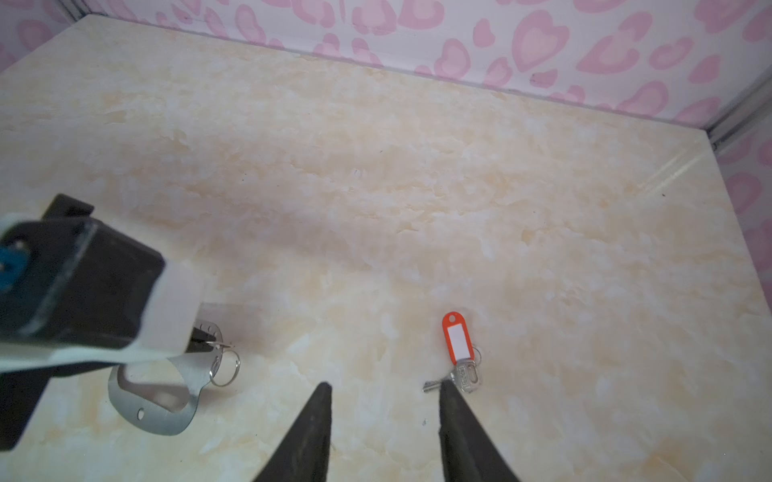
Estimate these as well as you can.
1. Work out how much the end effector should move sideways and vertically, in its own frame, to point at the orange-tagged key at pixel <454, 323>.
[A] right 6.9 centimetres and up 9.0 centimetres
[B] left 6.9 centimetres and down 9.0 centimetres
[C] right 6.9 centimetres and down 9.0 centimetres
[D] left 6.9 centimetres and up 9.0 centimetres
C
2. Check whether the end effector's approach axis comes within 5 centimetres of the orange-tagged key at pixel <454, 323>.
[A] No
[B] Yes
A
